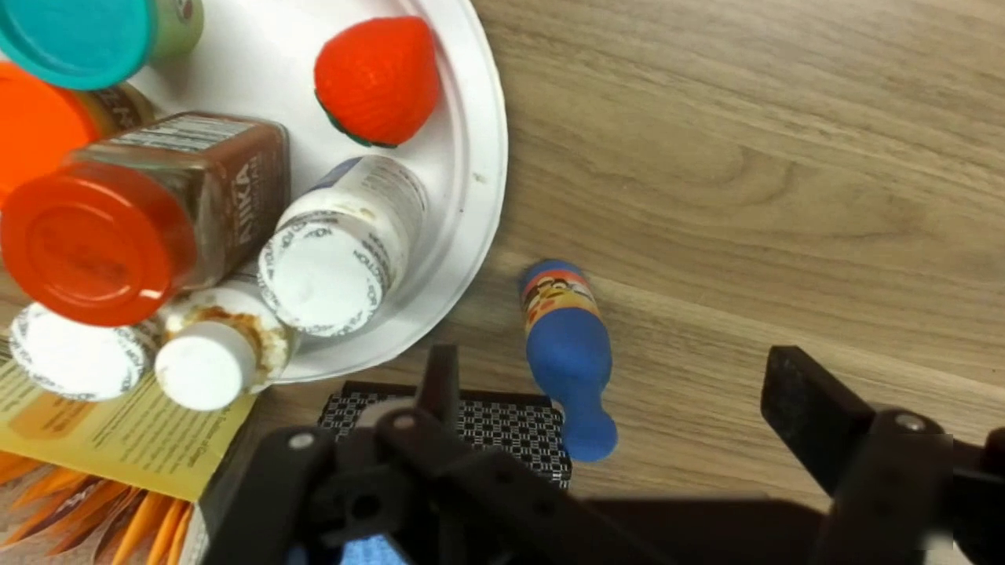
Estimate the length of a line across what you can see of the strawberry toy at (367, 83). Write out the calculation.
Physical size ≈ 4.3 cm
Edges: (315, 89), (439, 76)
Apparent size = √((439 - 315)² + (89 - 76)²) = 125 px
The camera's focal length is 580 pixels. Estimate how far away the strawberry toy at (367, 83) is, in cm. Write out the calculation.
Depth = focal length × physical size / apparent size = 580 × 4.3 / 125 = 20.0 cm
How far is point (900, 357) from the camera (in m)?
0.30
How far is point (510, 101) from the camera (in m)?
0.24
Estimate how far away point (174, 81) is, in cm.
23.2
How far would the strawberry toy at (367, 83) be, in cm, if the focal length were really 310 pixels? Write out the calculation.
Depth = focal length × physical size / apparent size = 310 × 4.3 / 125 = 10.7 cm
